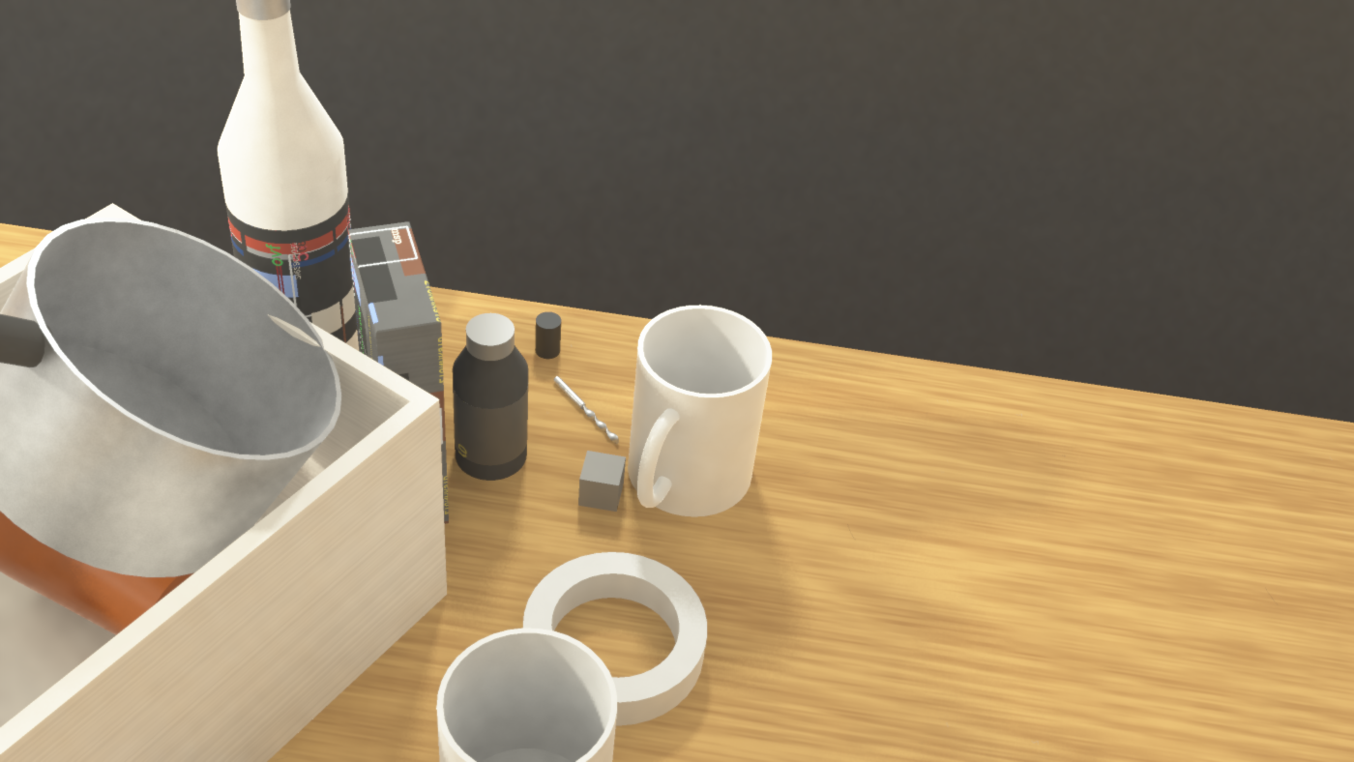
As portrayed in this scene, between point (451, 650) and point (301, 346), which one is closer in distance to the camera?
point (301, 346)

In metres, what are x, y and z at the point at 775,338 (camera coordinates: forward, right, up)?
(1.128, 0.073, 0.031)

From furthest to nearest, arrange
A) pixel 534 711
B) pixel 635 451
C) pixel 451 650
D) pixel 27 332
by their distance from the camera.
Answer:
pixel 635 451, pixel 451 650, pixel 534 711, pixel 27 332

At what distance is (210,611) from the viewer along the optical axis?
729 mm

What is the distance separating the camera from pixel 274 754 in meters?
0.847

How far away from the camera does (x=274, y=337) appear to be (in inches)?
33.72

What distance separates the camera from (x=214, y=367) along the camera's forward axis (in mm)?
875

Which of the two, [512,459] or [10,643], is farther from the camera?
[512,459]

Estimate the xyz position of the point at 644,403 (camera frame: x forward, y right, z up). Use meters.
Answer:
(0.952, -0.020, -0.014)

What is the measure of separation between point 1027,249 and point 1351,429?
1.110ft

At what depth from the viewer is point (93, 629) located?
0.893 m

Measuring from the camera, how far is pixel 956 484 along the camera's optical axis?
40.80 inches

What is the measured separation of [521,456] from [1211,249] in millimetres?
672

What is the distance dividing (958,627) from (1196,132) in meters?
0.528

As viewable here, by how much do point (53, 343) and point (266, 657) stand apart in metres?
0.198

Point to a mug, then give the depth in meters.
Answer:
[694, 424], 0.936 meters

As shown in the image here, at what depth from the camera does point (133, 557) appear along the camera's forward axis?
754mm

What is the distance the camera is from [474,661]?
0.779 m
